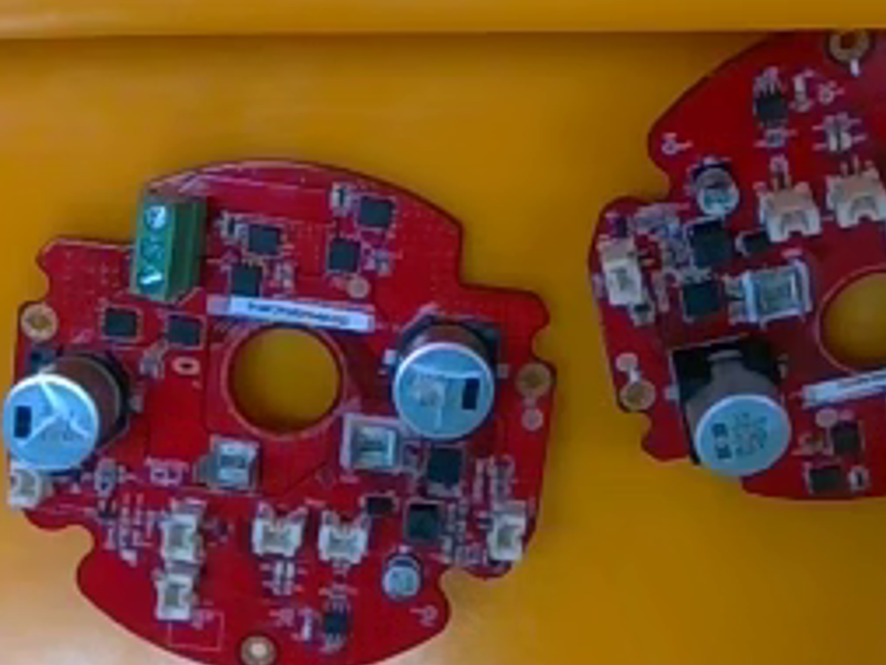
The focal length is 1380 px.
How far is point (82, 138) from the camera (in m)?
0.227
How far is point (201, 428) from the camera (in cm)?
23.5
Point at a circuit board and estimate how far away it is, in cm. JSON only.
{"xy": [190, 523], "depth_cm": 23.5}
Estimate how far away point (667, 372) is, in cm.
23.3
